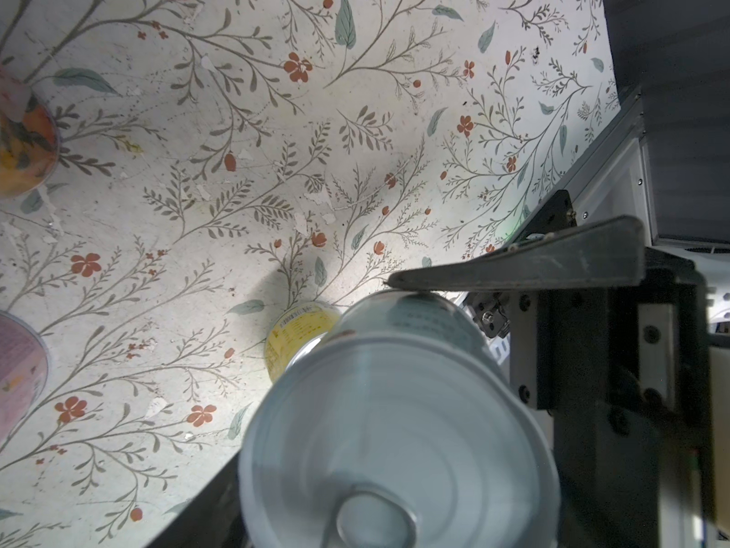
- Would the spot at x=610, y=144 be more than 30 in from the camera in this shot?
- No
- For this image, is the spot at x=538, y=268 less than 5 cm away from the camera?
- No
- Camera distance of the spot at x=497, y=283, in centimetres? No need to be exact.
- 10 cm
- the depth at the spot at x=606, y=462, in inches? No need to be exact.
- 4 in
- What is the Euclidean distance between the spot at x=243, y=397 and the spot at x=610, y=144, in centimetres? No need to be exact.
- 54 cm
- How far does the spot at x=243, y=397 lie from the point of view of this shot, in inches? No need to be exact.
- 10 in
